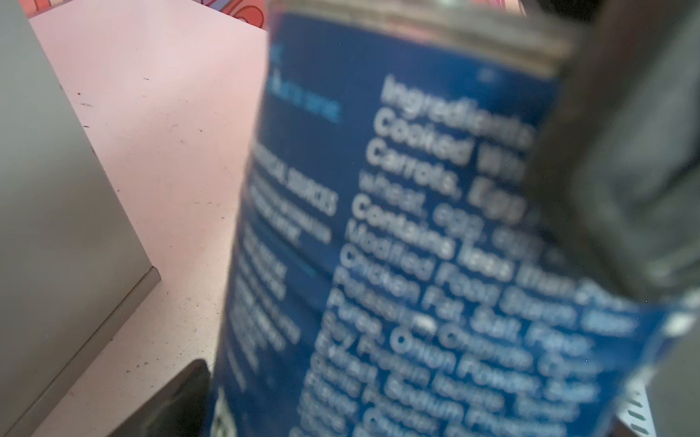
Which has the lower depth value, the spot at pixel (20, 237) or the spot at pixel (99, 412)?
Options: the spot at pixel (20, 237) | the spot at pixel (99, 412)
the spot at pixel (20, 237)

distance from camera to the spot at pixel (119, 150)?
Options: 26.3cm | 18.7cm | 13.4cm | 36.9cm
36.9cm

Who's farther from the camera here, the spot at pixel (77, 77) or the spot at pixel (49, 269)?
Options: the spot at pixel (77, 77) | the spot at pixel (49, 269)
the spot at pixel (77, 77)

depth from camera for the spot at pixel (5, 30)
Options: 18.9cm | 12.6cm
12.6cm

Along the viewing direction, how far away is the spot at pixel (23, 55)?
Options: 13.5cm | 21.0cm
13.5cm

